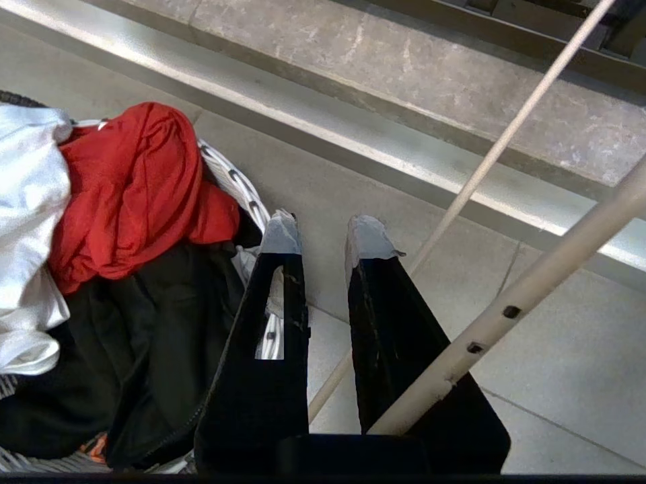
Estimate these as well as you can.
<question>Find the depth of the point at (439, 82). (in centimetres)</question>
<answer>47.2 centimetres</answer>
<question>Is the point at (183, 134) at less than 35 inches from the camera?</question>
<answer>yes</answer>
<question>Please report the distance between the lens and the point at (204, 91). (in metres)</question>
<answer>0.721 metres</answer>
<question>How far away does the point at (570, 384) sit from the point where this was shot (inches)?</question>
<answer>26.3 inches</answer>
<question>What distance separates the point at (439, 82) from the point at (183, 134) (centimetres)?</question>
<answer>27.2 centimetres</answer>
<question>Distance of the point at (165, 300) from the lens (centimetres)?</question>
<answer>38.5 centimetres</answer>
